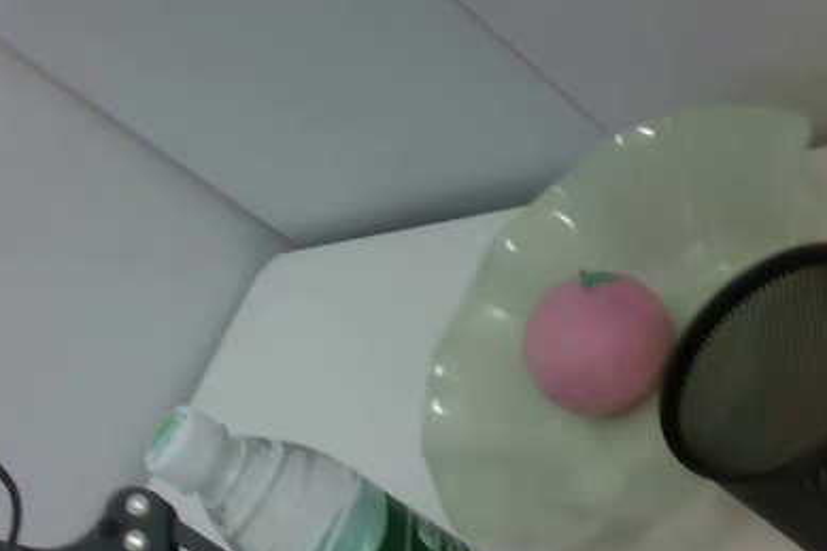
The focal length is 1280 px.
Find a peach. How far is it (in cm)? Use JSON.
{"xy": [594, 343], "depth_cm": 55.8}
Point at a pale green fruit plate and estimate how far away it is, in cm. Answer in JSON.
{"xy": [672, 194], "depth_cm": 60.0}
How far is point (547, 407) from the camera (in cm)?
61.4
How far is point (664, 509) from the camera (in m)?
0.538
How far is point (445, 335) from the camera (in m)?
0.641
